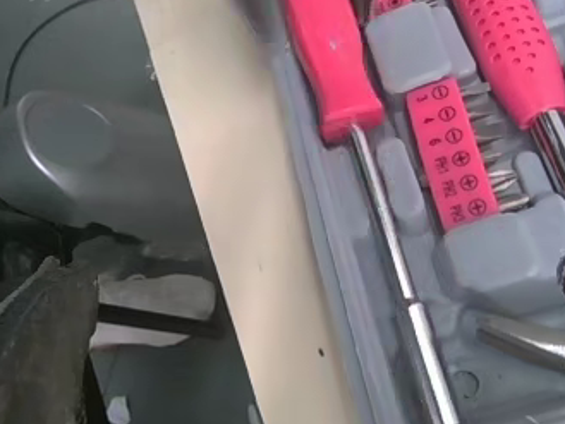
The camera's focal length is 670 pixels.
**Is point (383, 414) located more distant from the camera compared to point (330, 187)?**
No.

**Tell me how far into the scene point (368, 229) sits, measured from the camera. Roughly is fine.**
0.20 m.

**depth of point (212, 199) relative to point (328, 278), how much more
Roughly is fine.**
0.04 m.

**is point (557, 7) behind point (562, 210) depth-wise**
Yes.

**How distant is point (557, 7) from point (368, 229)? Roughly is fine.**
0.09 m.

